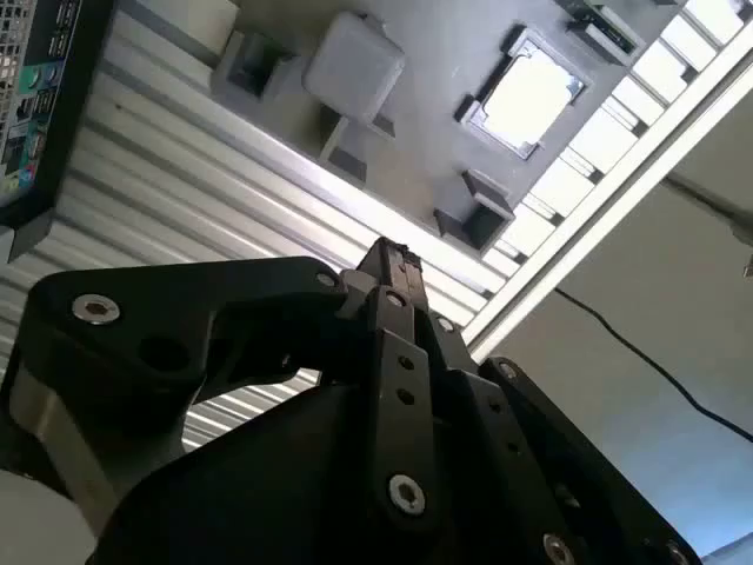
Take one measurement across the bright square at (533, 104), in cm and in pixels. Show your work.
Actual span ≈ 4.2 cm
Edge pixels: (501, 80), (553, 120)
Span in the image = √((553 − 501)² + (120 − 80)²) = 66 px
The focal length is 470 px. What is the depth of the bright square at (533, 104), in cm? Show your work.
Distance = focal length × actual span ÷ span in the image = 470 × 4.2 ÷ 66 = 29.9 cm
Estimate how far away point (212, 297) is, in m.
0.085
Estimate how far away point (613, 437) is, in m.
1.719
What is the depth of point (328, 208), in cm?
33.8
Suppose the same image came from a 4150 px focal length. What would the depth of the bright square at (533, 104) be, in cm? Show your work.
Distance = focal length × actual span ÷ span in the image = 4150 × 4.2 ÷ 66 = 264.1 cm
